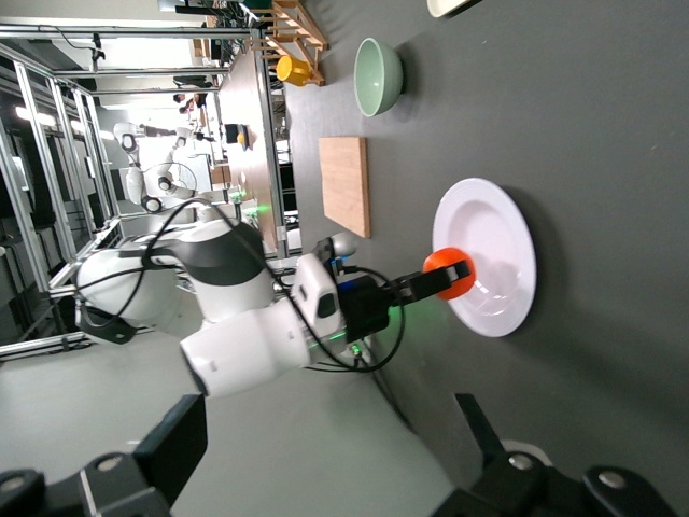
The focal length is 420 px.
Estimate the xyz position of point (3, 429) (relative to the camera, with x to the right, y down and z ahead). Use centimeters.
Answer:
(-89.0, 43.8, 107.0)

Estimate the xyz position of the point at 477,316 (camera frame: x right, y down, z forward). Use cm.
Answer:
(18.6, 8.1, 60.0)

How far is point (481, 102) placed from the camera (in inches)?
22.15

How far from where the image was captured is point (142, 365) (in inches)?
52.08

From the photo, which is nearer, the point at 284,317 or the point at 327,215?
the point at 284,317

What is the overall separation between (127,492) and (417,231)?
0.73 m

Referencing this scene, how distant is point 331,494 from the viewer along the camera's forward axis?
80.1 cm

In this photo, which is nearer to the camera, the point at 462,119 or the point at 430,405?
the point at 462,119

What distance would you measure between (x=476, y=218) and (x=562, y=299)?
6.62 inches

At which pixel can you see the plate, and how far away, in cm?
(490, 253), 58.7 cm

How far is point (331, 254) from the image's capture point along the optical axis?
0.51 m

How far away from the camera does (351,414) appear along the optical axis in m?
1.03

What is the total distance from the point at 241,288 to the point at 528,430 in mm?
439

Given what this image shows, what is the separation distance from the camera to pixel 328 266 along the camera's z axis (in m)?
0.51

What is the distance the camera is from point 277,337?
491mm

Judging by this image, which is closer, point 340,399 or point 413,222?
point 413,222

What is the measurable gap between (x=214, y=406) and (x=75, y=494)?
1.08 m

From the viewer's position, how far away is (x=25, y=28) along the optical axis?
179.6 cm
